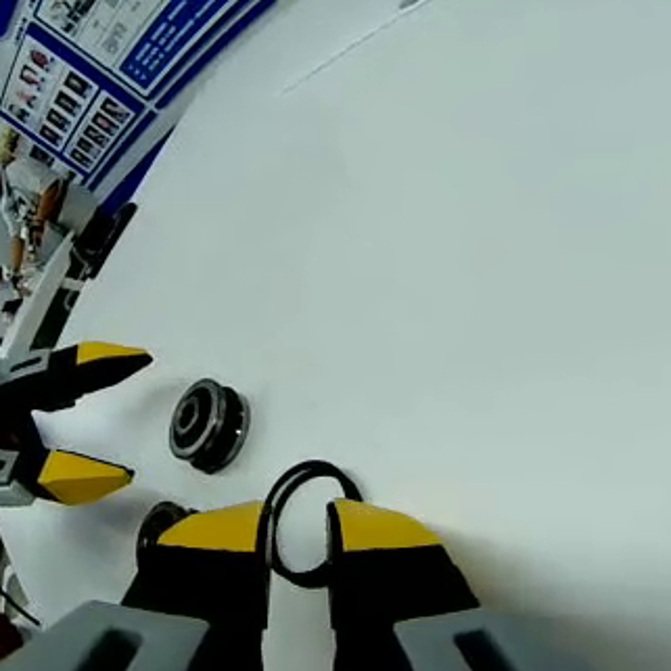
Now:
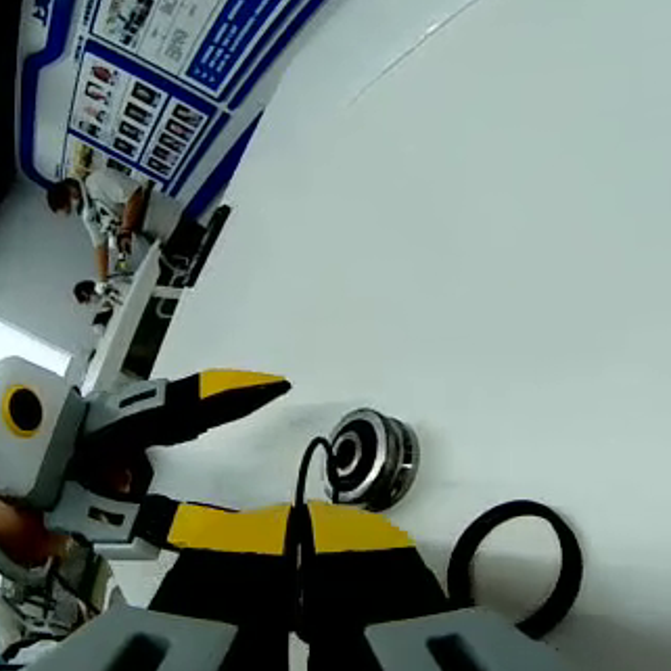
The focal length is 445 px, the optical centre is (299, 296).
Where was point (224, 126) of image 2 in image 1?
[149, 125]
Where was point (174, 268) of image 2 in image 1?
[85, 262]
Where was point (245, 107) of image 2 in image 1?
[172, 108]
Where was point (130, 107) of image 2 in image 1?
[61, 96]
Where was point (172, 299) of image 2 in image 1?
[77, 291]
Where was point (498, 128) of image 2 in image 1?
[361, 147]
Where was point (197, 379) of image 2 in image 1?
[76, 349]
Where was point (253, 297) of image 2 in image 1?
[143, 288]
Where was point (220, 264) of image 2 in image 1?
[121, 256]
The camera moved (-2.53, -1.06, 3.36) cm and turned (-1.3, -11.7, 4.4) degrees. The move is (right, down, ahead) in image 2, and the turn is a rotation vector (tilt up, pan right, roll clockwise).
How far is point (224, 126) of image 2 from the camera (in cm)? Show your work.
Match in image 1: (149, 125)
Lens distortion: too large to triangulate
Estimated depth ~ 289.9 cm
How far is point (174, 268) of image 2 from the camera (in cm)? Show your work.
Match in image 1: (85, 262)
Lens distortion: too large to triangulate
Estimated depth ~ 230.1 cm
